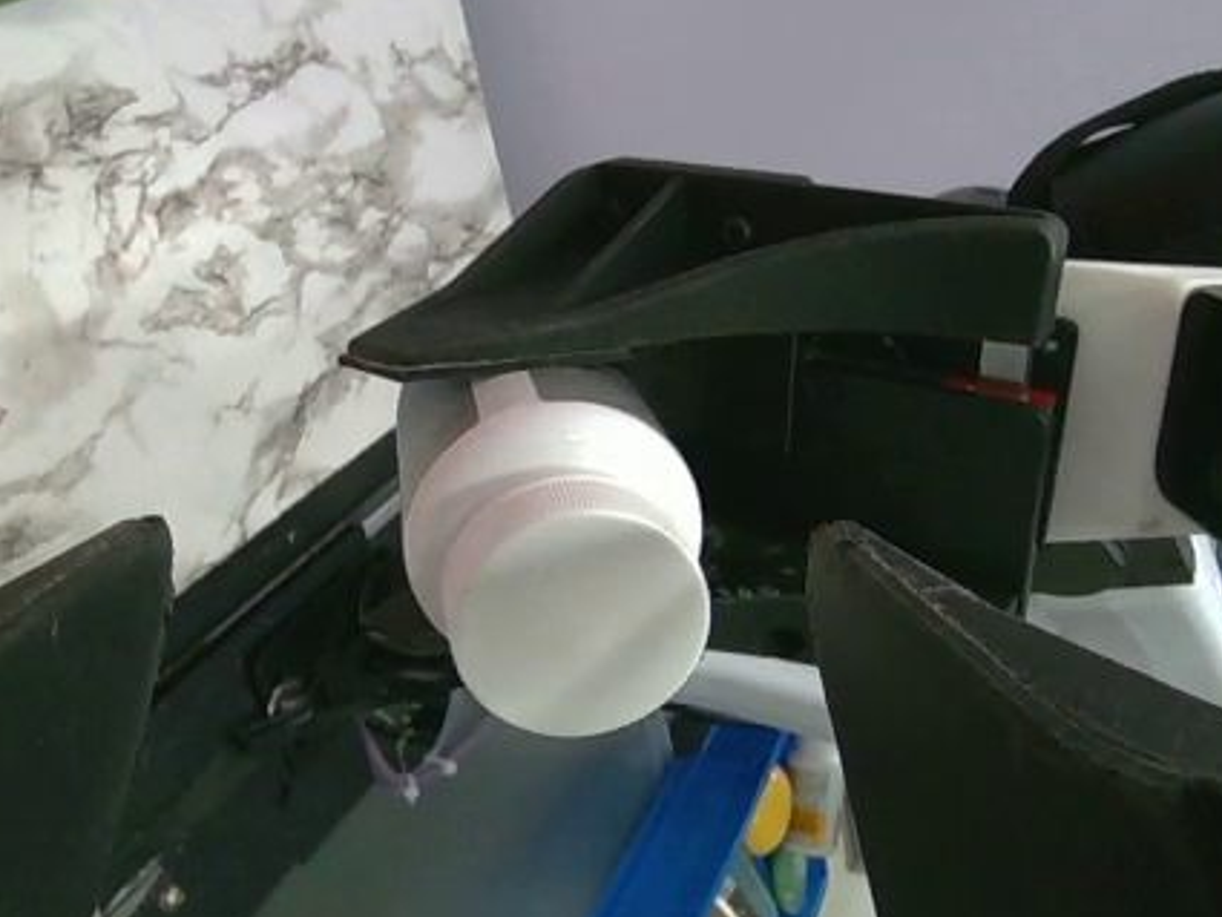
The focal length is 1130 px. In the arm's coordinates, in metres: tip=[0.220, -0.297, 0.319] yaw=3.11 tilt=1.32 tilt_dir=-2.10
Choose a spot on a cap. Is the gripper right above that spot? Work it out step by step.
Cap: at (556, 556)
Where the gripper would land: left of the picture
Gap right in the picture ≈ 0.016 m
Gap up in the picture ≈ -0.002 m
Picture right, in the arm's axes = (cos(yaw), sin(yaw)) = (cos(3.11), sin(3.11)) = (-1.000, 0.032)
Picture up, in the arm's axes = (-sin(yaw), cos(yaw)) = (-0.032, -1.000)
Move = gap right · picture right + gap up · picture up = 0.016 · (-1.000, 0.032) + (-0.002) · (-0.032, -1.000) = (-0.016, 0.003) m
Goal = tip + move = (0.220, -0.297) + (-0.016, 0.003) = (0.204, -0.294) m
Distance to move = √((-0.016)² + 0.003²) = 0.016 m
Lined up (within 0.02 m)? 0.016 < 0.02, so yes
